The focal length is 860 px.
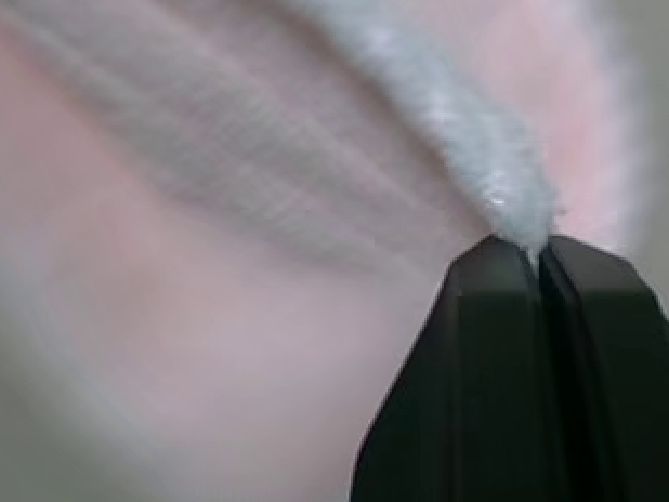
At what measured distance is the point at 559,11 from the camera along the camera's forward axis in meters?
0.166

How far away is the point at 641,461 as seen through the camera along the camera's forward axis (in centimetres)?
6.0

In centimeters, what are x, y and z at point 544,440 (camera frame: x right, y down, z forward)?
(1.6, 1.4, 6.5)

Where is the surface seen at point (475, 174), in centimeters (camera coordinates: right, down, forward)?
(1.5, -0.8, 9.1)

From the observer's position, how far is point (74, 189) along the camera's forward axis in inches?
5.18

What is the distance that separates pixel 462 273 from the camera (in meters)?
0.082

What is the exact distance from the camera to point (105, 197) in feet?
0.430

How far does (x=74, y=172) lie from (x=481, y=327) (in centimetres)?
7.9

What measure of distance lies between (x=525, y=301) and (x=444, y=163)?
0.033m

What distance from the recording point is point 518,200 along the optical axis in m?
0.091

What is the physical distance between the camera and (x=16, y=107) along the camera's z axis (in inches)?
5.06

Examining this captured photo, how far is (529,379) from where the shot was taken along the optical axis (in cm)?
6.9

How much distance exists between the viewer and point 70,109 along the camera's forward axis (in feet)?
0.417

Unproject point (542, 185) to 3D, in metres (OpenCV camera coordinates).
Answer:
(0.022, -0.007, 0.091)
